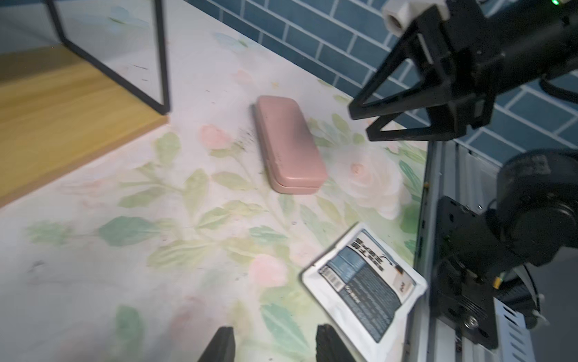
Which of the surface at column 356, row 154 and the pink case seen at column 289, row 146 is the camera farther from? Answer in JSON.
Answer: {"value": "surface at column 356, row 154"}
From where this photo was taken, how far away is the surface at column 422, row 62? Answer in cm. Roughly is fine. Answer in JSON.
Answer: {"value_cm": 21}
The surface at column 319, row 40 is how far from the camera? Answer in cm. Roughly is fine. Answer in JSON.
Answer: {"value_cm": 54}
What's the 3D distance the pink case seen at column 289, row 146 to the surface at column 356, row 154? Answer in cm. Roughly is fine. Answer in JSON.
Answer: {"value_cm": 14}
What depth would a depth sensor at the camera report for the surface at column 363, row 231? Answer in cm. Roughly is fine. Answer in JSON.
Answer: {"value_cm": 29}
